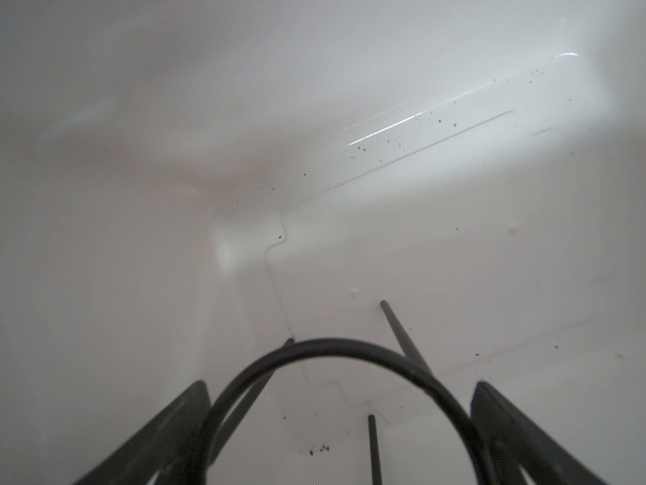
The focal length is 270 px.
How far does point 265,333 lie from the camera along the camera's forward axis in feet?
0.64

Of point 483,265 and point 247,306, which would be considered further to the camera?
point 247,306

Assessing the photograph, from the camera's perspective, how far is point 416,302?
0.18 meters

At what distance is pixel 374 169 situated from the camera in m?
0.18

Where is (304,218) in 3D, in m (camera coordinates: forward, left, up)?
(0.190, 0.012, 0.016)

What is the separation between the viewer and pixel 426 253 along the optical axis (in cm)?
18.0

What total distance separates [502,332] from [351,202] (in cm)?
12.9

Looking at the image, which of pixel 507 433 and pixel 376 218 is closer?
pixel 507 433

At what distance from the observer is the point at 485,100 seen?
0.17m

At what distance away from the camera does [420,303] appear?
0.18 m

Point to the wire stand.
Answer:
[338,348]

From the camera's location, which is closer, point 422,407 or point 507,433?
point 507,433

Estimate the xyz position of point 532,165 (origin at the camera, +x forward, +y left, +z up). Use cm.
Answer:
(17.0, -13.8, 4.7)

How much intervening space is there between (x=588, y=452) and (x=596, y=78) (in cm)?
22.5

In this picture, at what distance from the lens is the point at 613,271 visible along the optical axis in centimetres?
16.4

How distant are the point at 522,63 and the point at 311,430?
0.885 feet

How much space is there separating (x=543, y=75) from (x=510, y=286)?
12.9 centimetres

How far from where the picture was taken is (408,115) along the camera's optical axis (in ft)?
0.59
